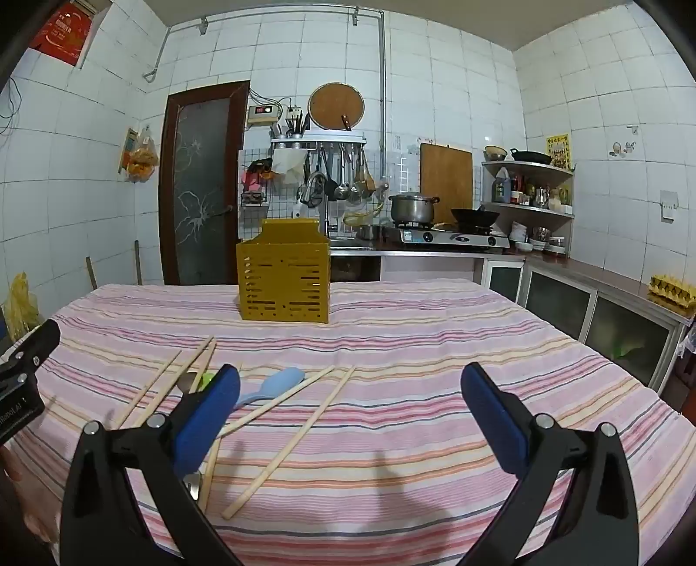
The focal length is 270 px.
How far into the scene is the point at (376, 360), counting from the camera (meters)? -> Around 0.320 meters
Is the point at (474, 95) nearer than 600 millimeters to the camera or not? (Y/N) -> N
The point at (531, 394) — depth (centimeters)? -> Around 22.5 centimeters
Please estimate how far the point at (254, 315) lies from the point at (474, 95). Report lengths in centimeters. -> Around 226.0 centimeters
